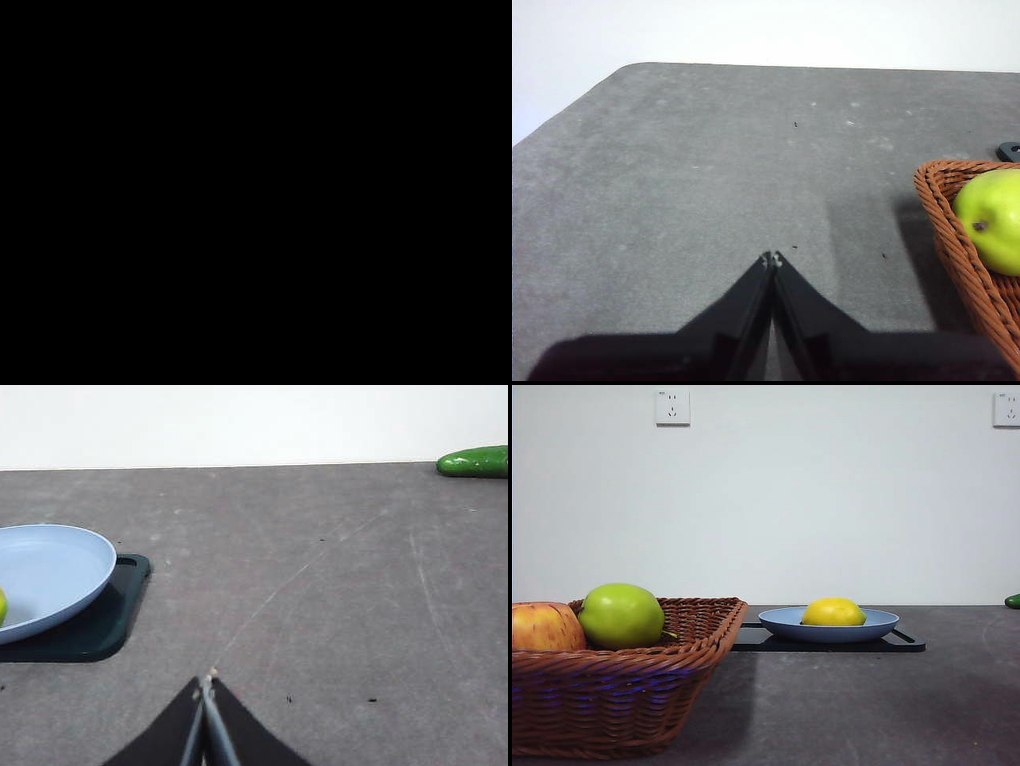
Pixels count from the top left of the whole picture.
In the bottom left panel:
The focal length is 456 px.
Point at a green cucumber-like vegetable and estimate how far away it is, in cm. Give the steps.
Position in the image: (483, 460)
Opposite edges: (478, 447), (478, 478)
Size in pixels = 478 − 447 = 31 px
Physical size ≈ 4.3 cm
Depth = focal length × physical size / size in pixels = 456 × 4.3 / 31 = 63.3 cm
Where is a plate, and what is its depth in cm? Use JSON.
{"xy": [55, 568], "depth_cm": 44.4}
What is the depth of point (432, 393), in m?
0.690
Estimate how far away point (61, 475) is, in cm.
75.3
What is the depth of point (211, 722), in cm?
10.8
